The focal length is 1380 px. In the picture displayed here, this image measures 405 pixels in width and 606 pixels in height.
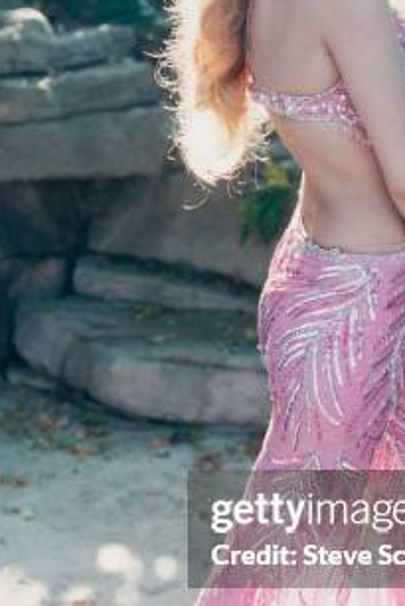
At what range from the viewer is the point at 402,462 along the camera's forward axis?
2.71 meters

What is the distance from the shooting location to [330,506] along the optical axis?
2.56 m

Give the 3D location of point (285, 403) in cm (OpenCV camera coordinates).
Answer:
(16, 19, 258)

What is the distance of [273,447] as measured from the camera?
2.61m

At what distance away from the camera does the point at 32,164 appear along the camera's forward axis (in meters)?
5.69

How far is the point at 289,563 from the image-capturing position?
257cm

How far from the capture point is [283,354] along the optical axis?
2582 millimetres

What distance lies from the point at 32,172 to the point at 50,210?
1.27 feet

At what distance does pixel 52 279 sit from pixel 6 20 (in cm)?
112

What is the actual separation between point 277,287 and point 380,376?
260 mm

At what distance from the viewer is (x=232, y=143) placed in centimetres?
281

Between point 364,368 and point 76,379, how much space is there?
10.6 ft

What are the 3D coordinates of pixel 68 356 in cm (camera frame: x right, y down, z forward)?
(-55, 22, 569)

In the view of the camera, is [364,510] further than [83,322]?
No

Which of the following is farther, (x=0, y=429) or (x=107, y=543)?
(x=0, y=429)

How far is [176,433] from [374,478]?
2664 mm

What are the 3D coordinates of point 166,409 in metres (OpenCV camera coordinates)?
(-0.14, 0.42, 5.41)

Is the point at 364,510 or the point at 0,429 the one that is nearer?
the point at 364,510

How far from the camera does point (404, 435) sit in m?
2.70

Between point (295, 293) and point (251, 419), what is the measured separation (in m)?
2.78

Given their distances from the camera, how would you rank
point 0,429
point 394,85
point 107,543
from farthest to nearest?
point 0,429
point 107,543
point 394,85

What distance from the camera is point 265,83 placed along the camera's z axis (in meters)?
2.49

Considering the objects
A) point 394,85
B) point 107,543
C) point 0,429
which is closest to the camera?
point 394,85
